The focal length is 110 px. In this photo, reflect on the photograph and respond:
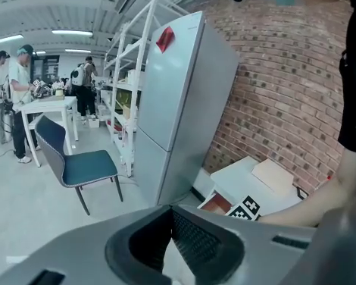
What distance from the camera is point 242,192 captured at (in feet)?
1.50

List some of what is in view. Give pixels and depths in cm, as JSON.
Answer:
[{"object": "grey fridge", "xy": [178, 102], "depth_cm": 61.8}, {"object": "blue chair", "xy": [79, 162], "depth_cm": 71.6}]

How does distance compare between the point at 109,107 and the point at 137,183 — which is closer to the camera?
the point at 137,183

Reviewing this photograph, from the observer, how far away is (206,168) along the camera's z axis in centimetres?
123.1

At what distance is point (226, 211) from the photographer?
56.7 cm

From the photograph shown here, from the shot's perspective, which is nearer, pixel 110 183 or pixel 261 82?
pixel 261 82

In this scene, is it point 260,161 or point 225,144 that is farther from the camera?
point 225,144

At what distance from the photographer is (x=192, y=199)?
4.121ft

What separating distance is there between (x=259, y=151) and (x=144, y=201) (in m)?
1.16

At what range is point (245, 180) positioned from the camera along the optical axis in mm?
552

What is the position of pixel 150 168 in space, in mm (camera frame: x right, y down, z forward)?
(-221, 216, 909)

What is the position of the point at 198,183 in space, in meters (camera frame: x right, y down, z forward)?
(0.246, 0.467, 1.272)

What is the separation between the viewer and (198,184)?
1272mm

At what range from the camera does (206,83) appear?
0.69 m

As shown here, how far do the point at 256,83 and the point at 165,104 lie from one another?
0.76m

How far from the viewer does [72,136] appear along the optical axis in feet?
5.49

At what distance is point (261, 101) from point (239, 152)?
46.9 cm

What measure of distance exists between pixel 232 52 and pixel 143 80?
75.3cm
